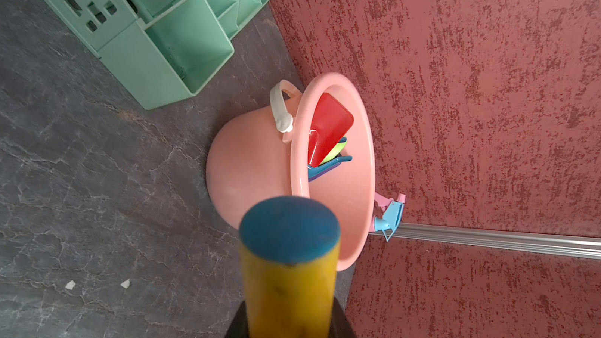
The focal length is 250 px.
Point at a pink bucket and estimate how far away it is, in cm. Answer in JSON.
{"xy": [257, 170], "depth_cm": 27.0}
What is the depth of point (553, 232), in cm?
62.1
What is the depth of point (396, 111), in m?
0.562
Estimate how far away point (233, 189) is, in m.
0.302
